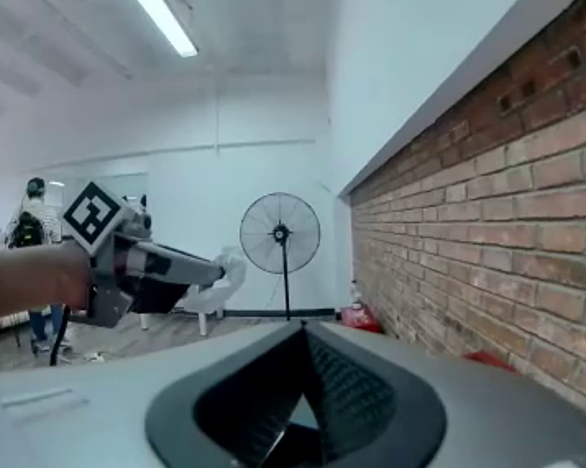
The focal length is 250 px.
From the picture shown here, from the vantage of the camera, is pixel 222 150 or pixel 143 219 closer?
pixel 143 219

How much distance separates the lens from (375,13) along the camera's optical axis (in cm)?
75.0

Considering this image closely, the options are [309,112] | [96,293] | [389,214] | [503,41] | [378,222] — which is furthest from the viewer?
[309,112]

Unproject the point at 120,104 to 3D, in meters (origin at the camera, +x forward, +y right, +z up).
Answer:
(3.050, -2.666, 1.895)

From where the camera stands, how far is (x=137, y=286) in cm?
26.9

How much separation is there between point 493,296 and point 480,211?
0.22 m

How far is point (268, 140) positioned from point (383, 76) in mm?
2277

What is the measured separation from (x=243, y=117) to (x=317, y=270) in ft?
6.95

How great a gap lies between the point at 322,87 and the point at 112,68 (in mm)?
3034

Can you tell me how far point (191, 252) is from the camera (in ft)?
10.07

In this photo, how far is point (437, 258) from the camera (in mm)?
808

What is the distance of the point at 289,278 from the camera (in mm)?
2968

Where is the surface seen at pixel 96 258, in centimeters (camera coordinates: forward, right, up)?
(22.2, -20.3, -3.0)

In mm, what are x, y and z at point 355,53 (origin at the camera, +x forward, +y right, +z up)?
(1181, 357, 1040)

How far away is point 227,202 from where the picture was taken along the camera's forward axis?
117.72 inches

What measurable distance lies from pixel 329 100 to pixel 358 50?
5.796 feet

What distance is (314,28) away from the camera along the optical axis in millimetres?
2126

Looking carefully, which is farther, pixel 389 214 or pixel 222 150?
pixel 222 150

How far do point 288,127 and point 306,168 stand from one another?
0.57 m

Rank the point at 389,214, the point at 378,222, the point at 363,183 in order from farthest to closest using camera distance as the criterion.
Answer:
1. the point at 363,183
2. the point at 378,222
3. the point at 389,214

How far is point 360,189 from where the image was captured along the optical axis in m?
2.12

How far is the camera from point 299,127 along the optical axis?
2.86 m

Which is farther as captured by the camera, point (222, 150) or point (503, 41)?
point (222, 150)
